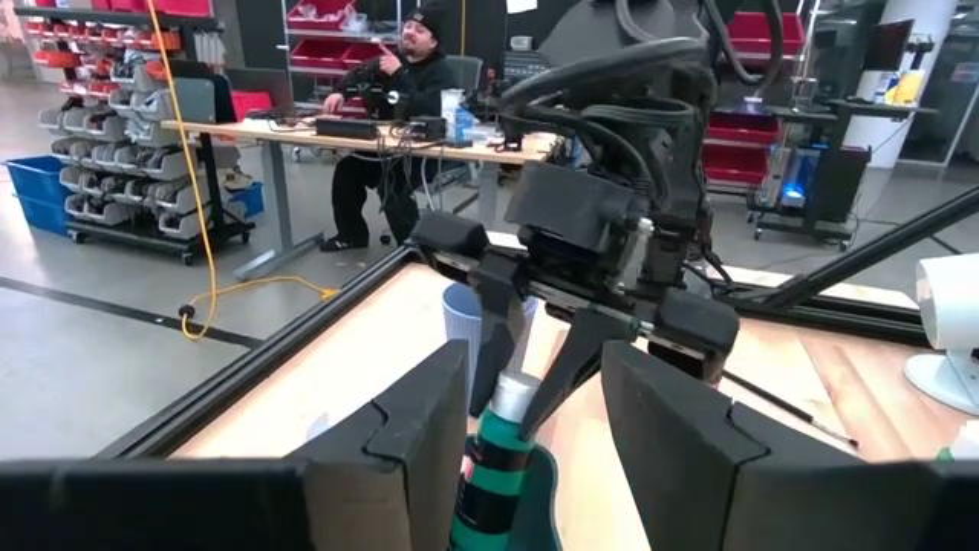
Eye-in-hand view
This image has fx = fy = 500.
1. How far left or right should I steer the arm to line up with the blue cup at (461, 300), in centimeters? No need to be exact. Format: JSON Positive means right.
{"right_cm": -4}
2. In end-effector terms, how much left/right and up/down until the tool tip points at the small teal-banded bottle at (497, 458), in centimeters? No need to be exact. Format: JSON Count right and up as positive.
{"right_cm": -1, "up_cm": -12}
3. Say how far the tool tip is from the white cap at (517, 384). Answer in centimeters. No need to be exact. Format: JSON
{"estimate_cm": 15}
